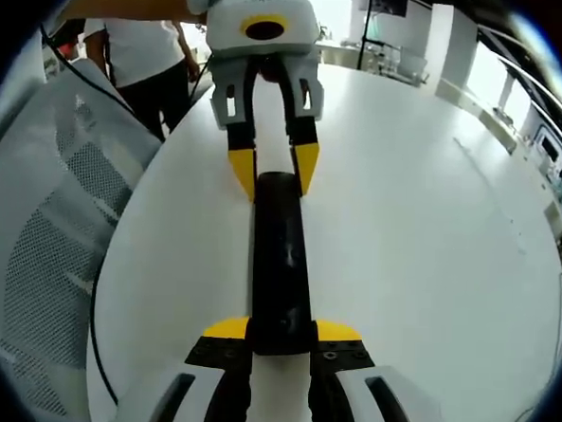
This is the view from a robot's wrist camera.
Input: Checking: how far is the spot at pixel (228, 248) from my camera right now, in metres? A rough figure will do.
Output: 0.16 m
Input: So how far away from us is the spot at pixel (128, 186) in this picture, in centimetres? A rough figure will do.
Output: 20 cm
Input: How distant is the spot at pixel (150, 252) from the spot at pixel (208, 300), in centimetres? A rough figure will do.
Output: 7 cm
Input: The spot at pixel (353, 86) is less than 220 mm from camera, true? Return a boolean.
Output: false
